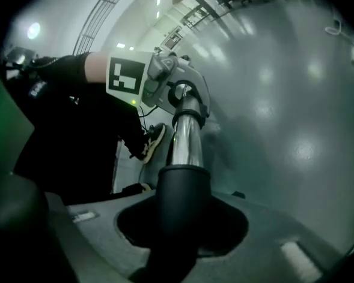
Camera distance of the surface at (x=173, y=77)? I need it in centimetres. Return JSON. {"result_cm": 14.6}
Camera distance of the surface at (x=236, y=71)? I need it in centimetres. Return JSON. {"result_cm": 29.1}
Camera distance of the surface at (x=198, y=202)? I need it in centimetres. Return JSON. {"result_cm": 7.0}
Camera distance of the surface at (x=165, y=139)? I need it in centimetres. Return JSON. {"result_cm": 56.6}
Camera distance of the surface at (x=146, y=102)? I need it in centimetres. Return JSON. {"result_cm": 18.8}
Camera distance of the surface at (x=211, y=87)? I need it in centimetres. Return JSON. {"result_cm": 38.9}
